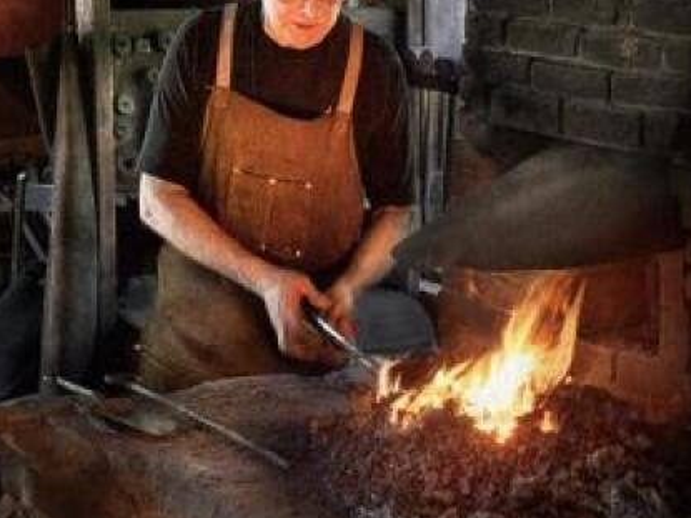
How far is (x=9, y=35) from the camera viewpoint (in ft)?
31.4

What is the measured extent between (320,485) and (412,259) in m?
0.62

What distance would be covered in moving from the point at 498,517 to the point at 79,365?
3721mm

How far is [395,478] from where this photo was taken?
15.1 feet

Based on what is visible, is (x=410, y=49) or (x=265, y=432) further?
(x=410, y=49)

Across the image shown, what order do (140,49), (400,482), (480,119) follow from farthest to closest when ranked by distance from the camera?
1. (140,49)
2. (480,119)
3. (400,482)

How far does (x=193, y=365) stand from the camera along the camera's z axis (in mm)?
5735

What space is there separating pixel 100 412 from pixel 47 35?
475cm

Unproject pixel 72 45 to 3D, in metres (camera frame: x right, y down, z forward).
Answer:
(-0.94, -0.74, 7.69)

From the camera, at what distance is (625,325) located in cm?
525

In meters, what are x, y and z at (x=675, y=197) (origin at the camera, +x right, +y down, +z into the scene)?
(0.71, -0.13, 4.85)

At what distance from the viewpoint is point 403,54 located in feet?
26.2

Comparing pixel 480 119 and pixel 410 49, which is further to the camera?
pixel 410 49

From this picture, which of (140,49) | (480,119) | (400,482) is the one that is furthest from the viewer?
(140,49)

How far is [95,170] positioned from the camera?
783 cm

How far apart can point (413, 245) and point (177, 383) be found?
3.16ft

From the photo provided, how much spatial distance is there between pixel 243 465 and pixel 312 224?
86cm

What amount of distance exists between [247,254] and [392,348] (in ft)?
7.32

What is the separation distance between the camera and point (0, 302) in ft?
27.9

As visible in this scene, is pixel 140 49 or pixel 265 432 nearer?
pixel 265 432

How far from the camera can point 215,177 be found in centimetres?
549

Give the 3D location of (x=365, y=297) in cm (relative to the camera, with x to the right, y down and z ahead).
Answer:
(7, 13, 759)

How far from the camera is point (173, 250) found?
227 inches
